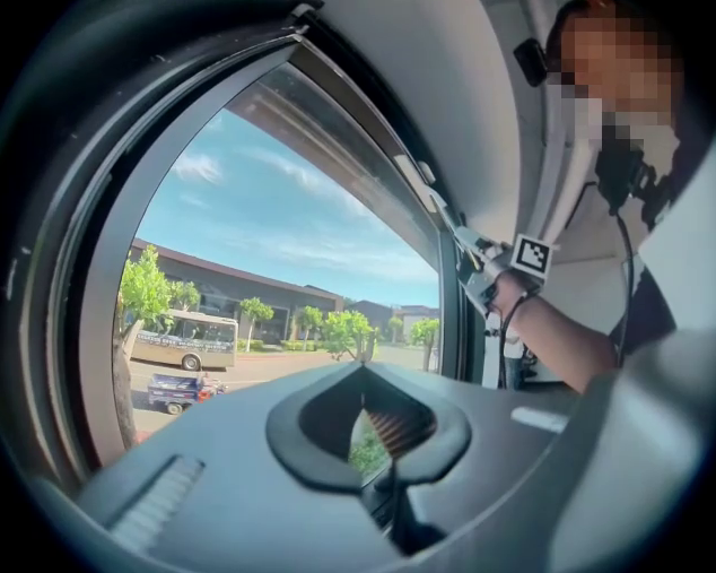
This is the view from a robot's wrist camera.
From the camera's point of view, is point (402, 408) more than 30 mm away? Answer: Yes.
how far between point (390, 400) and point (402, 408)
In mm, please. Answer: Approx. 9 mm.
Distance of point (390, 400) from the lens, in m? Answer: Approx. 0.080 m.
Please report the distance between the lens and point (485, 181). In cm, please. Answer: Approx. 47.0 cm.
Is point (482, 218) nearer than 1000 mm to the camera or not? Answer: Yes.
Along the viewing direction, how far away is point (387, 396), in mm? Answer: Approx. 82 mm.
